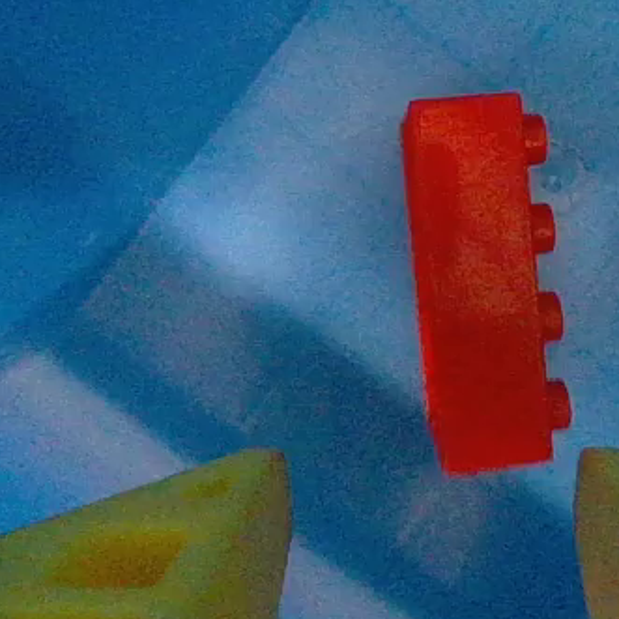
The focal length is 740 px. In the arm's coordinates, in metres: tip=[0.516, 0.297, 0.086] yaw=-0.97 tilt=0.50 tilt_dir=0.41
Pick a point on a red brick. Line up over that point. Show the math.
Red brick: pixel (479, 287)
Going straight down, the gripper lands at: (402, 388)
Error right in the image ≈ 0.011 m
Error up in the image ≈ 0.024 m
Image right, in the arm's axes = (cos(yaw), sin(yaw)) = (cos(-0.97), sin(-0.97)) = (0.565, -0.825)
Image up, in the arm's axes = (-sin(yaw), cos(yaw)) = (0.825, 0.565)
Move = error right × image right + error up × image up = 0.011 × (0.565, -0.825) + 0.024 × (0.825, 0.565) = (0.026, 0.004) m
Goal = tip + move = (0.516, 0.297) + (0.026, 0.004) = (0.542, 0.301) m
Distance to move = √(0.026² + 0.004²) = 0.026 m
Lined up before moving (within 0.02 m)? 0.026 ≥ 0.02, so no
